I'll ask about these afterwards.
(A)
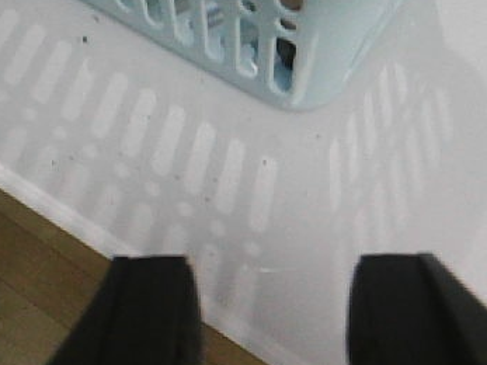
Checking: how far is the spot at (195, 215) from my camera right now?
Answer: 0.352 m
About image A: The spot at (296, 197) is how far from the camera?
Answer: 0.359 m
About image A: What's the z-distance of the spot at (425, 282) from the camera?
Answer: 0.105 m
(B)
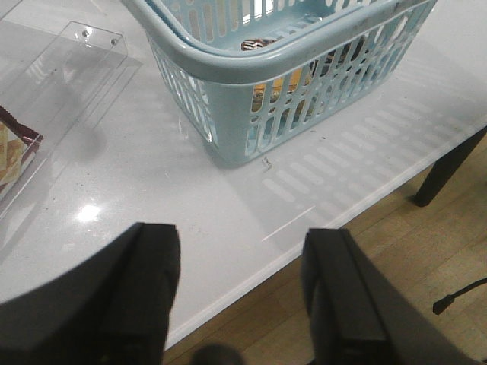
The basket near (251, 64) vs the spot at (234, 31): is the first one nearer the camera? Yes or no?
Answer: yes
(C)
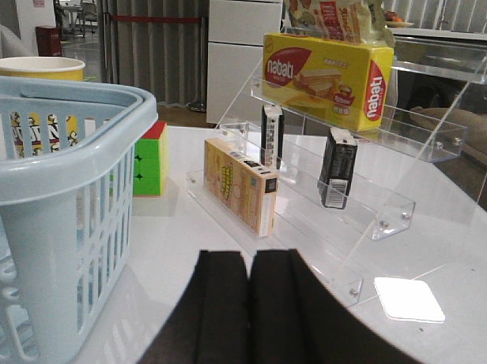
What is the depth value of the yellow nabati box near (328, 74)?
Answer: 0.457 m
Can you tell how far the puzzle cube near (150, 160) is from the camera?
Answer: 0.555 m
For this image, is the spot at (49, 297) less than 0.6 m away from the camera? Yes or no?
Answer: yes
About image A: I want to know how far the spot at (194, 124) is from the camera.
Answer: 0.373 m
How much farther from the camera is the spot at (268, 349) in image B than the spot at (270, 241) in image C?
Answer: 0.544 m
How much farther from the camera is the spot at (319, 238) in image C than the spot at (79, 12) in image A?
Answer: 0.107 m
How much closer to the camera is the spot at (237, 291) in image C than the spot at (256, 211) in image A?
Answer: 0.260 m
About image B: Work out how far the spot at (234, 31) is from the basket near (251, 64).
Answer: 0.280 m
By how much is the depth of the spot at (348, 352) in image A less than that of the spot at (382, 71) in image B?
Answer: 0.324 m
